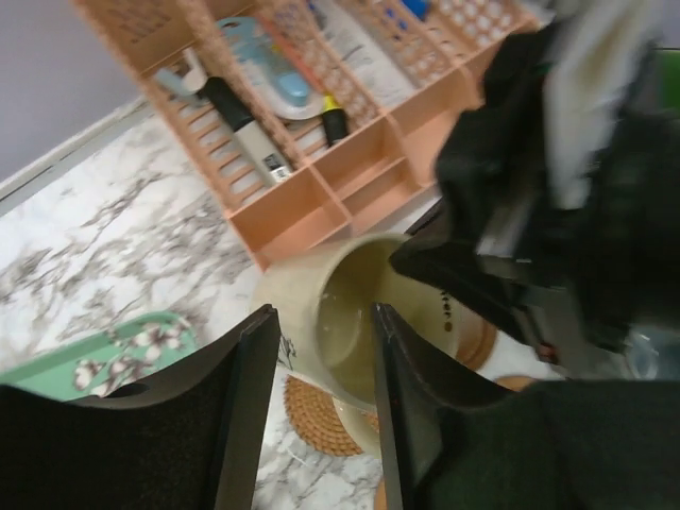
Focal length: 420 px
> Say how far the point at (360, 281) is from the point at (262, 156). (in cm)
21.5
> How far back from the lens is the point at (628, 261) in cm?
9.6
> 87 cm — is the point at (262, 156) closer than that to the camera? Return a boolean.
True
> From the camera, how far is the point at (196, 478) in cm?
6.5
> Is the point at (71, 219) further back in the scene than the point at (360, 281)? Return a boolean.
True
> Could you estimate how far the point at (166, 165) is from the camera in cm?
46.3
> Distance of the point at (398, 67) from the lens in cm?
44.6
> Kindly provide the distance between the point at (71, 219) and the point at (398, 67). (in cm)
39.4
